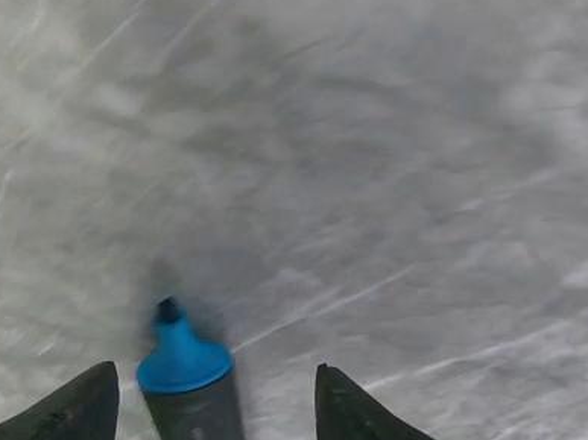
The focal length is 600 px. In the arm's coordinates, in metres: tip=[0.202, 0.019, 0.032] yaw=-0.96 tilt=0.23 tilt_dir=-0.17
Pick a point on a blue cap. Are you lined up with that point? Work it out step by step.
Blue cap: pixel (184, 363)
Going straight down, the gripper lands at: (202, 313)
Offset right in the picture ≈ -0.007 m
Offset up in the picture ≈ -0.006 m
Picture right, in the arm's axes = (cos(yaw), sin(yaw)) = (cos(-0.96), sin(-0.96)) = (0.574, -0.819)
Picture up, in the arm's axes = (-sin(yaw), cos(yaw)) = (0.819, 0.574)
Move = offset right * picture right + offset up * picture up = -0.007 * (0.574, -0.819) + (-0.006) * (0.819, 0.574) = (-0.009, 0.002) m
Goal = tip + move = (0.202, 0.019) + (-0.009, 0.002) = (0.193, 0.021) m
Length of the move = sqrt((-0.009)^2 + 0.002^2) = 0.009 m
Lined up (within 0.02 m)? 0.009 < 0.02, so yes
